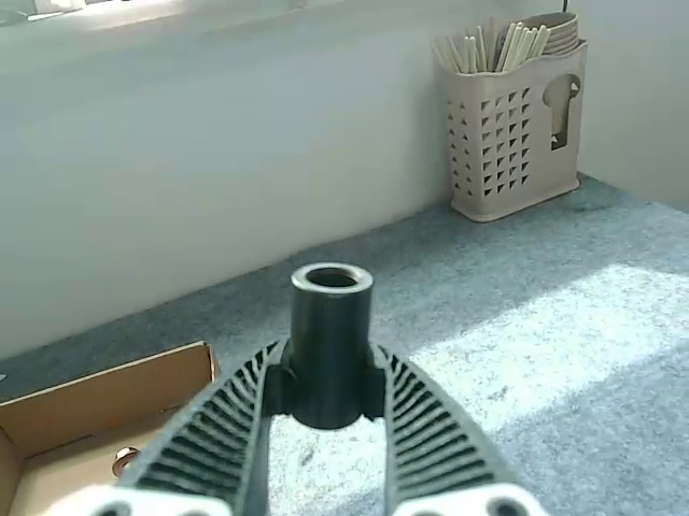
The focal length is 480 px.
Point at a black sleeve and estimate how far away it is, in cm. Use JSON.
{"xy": [331, 324], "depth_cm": 10.0}
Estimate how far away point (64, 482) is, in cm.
33.3
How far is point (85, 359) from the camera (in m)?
0.452
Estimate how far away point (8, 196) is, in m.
0.417
